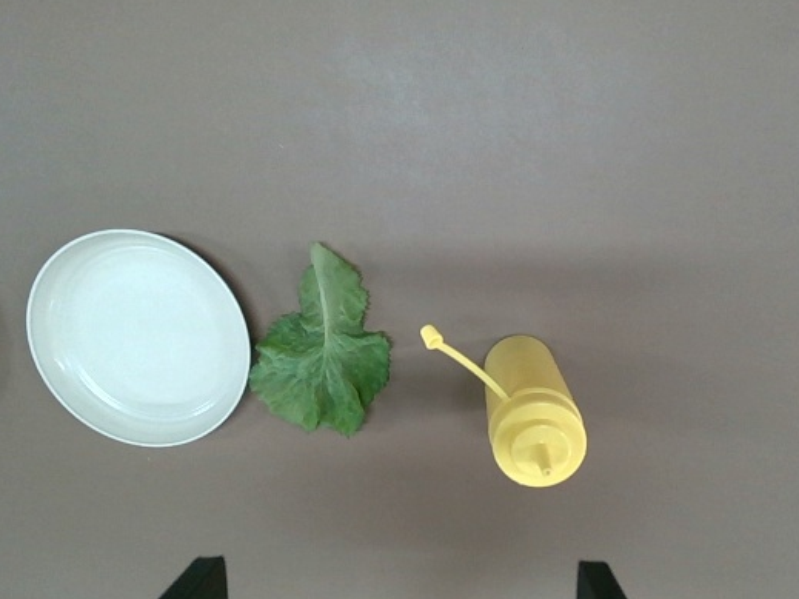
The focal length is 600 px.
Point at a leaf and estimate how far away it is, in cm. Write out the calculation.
Location: (322, 368)
Opposite edges: (289, 420), (363, 289)
Size in the image = √((363 - 289)² + (420 - 289)²) = 150 px
Physical size ≈ 13.9 cm
Depth = focal length × physical size / size in the image = 600 × 13.9 / 150 = 55.6 cm
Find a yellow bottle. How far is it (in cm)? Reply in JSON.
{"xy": [538, 435], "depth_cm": 37.2}
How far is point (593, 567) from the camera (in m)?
0.141
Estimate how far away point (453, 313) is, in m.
0.530
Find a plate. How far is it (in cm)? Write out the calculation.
Location: (140, 345)
Opposite edges: (55, 254), (222, 422)
Size in the image = √((222 - 55)² + (422 - 254)²) = 237 px
Physical size ≈ 20.2 cm
Depth = focal length × physical size / size in the image = 600 × 20.2 / 237 = 51.1 cm
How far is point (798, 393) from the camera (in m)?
0.540
